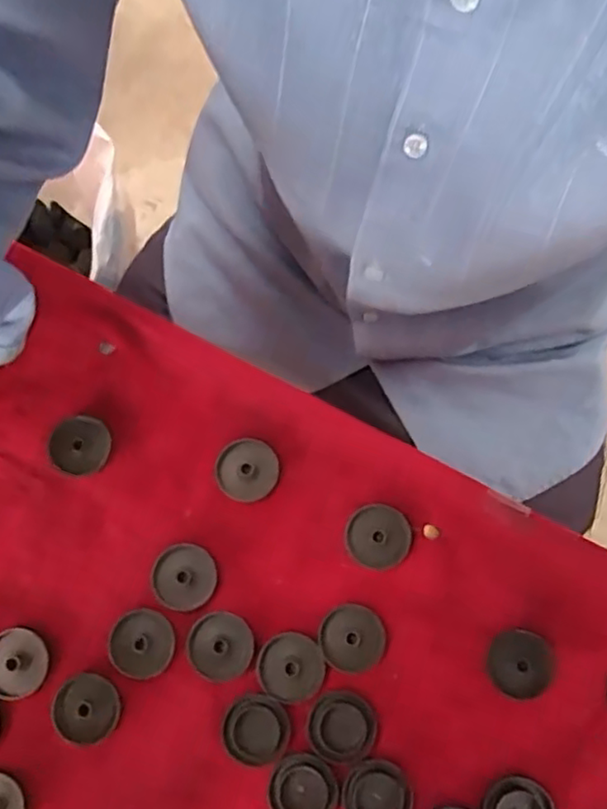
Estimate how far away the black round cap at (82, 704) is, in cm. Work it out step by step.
Edges: (86, 672), (86, 745)
True span ~ 3.6 cm
Apparent span = 745 - 672 = 73 px
Focal length ~ 650 px
Distance from the camera = focal length * true span / apparent span = 650 * 3.6 / 73 = 32.1 cm
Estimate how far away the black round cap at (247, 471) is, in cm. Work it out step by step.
Edges: (214, 470), (280, 470)
True span ~ 3.5 cm
Apparent span = 280 - 214 = 66 px
Distance from the camera = focal length * true span / apparent span = 650 * 3.5 / 66 = 34.5 cm
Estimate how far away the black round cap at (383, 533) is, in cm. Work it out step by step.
Edges: (345, 537), (413, 537)
True span ~ 3.5 cm
Apparent span = 413 - 345 = 68 px
Distance from the camera = focal length * true span / apparent span = 650 * 3.5 / 68 = 33.5 cm
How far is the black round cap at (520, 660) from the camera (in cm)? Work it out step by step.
Edges: (520, 628), (520, 700)
True span ~ 3.6 cm
Apparent span = 700 - 628 = 72 px
Distance from the camera = focal length * true span / apparent span = 650 * 3.6 / 72 = 32.5 cm
